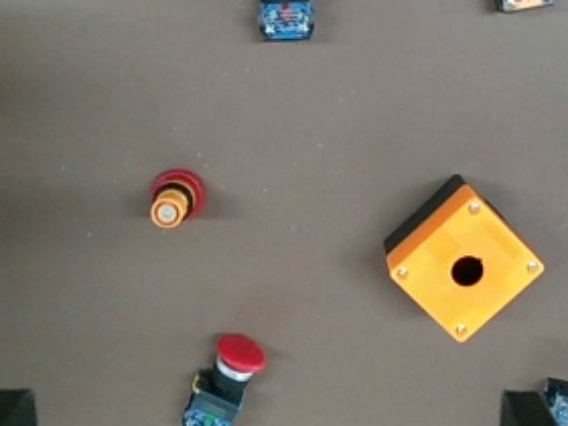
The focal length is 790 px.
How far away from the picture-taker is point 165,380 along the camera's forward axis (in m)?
0.62

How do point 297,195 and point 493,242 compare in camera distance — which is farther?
point 297,195

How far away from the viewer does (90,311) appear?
61.0cm

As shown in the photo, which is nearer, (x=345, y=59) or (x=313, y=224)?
(x=345, y=59)

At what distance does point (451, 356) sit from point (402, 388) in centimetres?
4.6

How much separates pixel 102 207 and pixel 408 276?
0.23 meters

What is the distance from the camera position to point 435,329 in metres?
0.60

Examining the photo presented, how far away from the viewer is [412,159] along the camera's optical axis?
0.56 metres

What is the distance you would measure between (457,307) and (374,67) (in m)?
0.17

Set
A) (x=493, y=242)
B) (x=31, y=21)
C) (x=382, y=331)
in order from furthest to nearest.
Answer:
(x=382, y=331) > (x=31, y=21) > (x=493, y=242)

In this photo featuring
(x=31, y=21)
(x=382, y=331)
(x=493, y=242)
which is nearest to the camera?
(x=493, y=242)

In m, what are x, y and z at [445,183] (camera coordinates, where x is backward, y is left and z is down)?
(-0.569, -0.118, -0.022)

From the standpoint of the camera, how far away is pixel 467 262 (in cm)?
52.8

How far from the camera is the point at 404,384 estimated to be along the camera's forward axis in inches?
24.28

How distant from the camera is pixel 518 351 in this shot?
0.60 m

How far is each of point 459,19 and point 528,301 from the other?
219 millimetres

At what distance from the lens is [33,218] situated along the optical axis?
0.59 meters

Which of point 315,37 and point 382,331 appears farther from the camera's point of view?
point 382,331

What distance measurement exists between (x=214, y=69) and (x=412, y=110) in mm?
144

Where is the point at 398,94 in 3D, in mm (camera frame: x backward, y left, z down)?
(-551, -82, -85)

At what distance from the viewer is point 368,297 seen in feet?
1.96

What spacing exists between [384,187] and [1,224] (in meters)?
0.28

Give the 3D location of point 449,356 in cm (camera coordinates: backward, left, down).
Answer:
(-60.8, -12.8, 10.9)
